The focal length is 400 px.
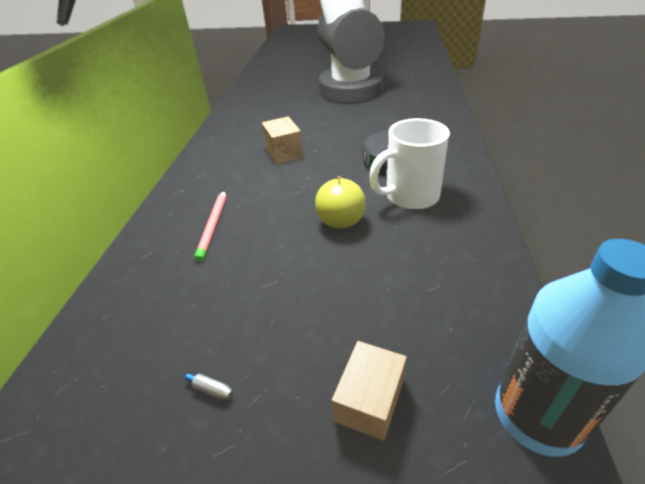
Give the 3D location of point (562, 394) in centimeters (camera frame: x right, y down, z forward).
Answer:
(14.8, 9.4, 24.2)

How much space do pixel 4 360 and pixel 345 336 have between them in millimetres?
668

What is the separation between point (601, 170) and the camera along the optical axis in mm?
1906

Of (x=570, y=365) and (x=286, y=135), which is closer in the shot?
(x=570, y=365)

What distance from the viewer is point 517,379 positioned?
0.902ft

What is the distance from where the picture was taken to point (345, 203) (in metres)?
0.466

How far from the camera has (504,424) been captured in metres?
0.306

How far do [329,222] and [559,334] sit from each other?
29.6 centimetres

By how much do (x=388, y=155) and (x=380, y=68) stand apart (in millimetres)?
559

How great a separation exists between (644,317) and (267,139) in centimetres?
54.5

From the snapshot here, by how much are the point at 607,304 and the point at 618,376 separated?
1.71 inches

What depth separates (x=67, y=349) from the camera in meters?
0.396

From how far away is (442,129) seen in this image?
49.9 cm

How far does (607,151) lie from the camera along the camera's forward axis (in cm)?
203.3

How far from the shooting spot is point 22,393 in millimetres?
364

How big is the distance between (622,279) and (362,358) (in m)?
0.188

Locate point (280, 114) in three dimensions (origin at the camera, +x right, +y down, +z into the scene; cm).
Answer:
(-7.9, -24.6, 78.0)

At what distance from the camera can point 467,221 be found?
19.62 inches

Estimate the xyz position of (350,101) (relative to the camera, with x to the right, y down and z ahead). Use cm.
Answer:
(5.6, -27.7, 79.0)
